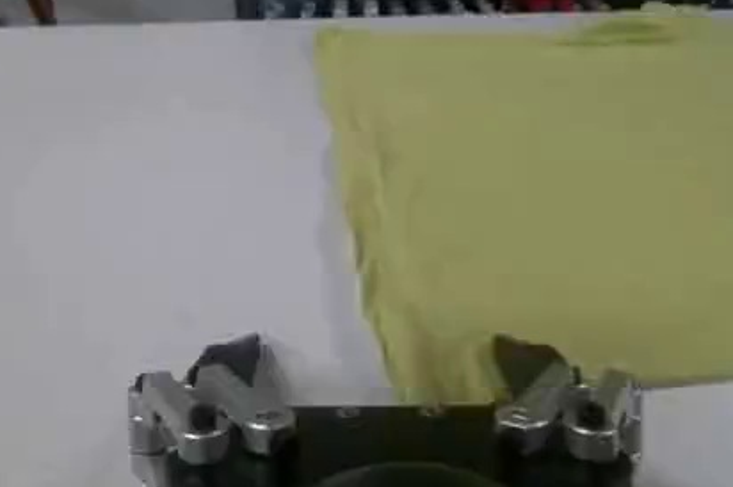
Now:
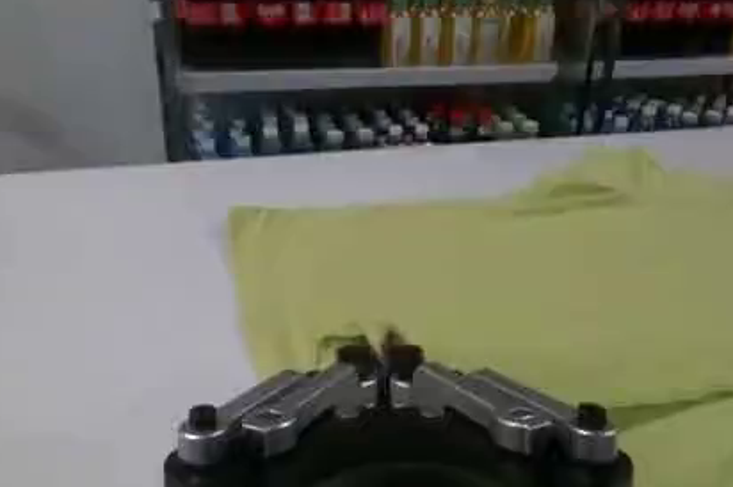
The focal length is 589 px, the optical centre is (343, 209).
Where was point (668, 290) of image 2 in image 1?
[703, 142]
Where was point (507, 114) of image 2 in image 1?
[591, 5]
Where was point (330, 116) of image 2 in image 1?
[401, 0]
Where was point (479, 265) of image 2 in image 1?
[518, 113]
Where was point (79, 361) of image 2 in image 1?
[150, 163]
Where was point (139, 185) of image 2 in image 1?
[207, 37]
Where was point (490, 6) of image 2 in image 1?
out of view
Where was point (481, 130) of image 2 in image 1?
hidden
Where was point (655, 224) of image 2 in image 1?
[709, 89]
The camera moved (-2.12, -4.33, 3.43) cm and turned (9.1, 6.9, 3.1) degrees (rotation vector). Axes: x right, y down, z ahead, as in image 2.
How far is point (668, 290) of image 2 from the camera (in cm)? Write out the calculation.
In image 1: (703, 142)
Lens distortion: small
With the camera's turn undone = (703, 142) rotated by (-9.1, -6.9, -3.1) degrees = (608, 221)
Shift in y = 221 − 290 = -69 px
Pixels from centre = 221 − 209 = 12 px
Depth = (focal length × move down − pixels from centre × move ahead) / shift = (589 × (-4.33) − 12 × 3.43) / (-69) = (-2550.37 − 41.16) / (-69) = -2591.53 / (-69) = 37.6 cm
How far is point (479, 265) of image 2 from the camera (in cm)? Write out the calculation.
In image 1: (518, 113)
Lens distortion: small
With the camera's turn undone = (518, 113) rotated by (-9.1, -6.9, -3.1) degrees = (438, 202)
Shift in y = 202 − 265 = -63 px
Pixels from centre = 202 − 209 = -7 px
Depth = (focal length × move down − pixels from centre × move ahead) / shift = (589 × (-4.33) − (-7) × 3.43) / (-63) = (-2550.37 − (-24.01)) / (-63) = -2526.36 / (-63) = 40.1 cm
